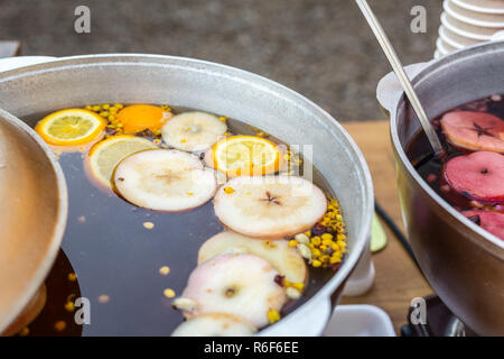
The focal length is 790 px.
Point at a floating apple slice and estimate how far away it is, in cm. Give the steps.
Location: (269, 205)
Edges: (214, 205), (326, 205)
Span in the image = 326 - 214 = 112 px
Actual span ~ 8.2 cm
Depth = focal length * actual span / span in the image = 790 * 8.2 / 112 = 57.8 cm
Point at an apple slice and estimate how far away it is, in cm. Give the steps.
Location: (259, 249)
Edges: (204, 242), (305, 265)
Span in the image = sqrt((305 - 204)**2 + (265 - 242)**2) = 104 px
Actual span ~ 7.2 cm
Depth = focal length * actual span / span in the image = 790 * 7.2 / 104 = 54.7 cm
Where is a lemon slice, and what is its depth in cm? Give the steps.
Location: (71, 127)
Edges: (35, 129), (105, 123)
Span in the image = sqrt((105 - 35)**2 + (129 - 123)**2) = 70 px
Actual span ~ 5.7 cm
Depth = focal length * actual span / span in the image = 790 * 5.7 / 70 = 64.3 cm
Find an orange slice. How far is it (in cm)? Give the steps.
Location: (244, 156)
Edges: (207, 155), (280, 157)
Span in the image = sqrt((280 - 207)**2 + (157 - 155)**2) = 73 px
Actual span ~ 5.7 cm
Depth = focal length * actual span / span in the image = 790 * 5.7 / 73 = 61.7 cm
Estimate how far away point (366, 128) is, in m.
0.894
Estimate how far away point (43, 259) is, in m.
0.443
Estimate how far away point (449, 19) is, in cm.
73.8
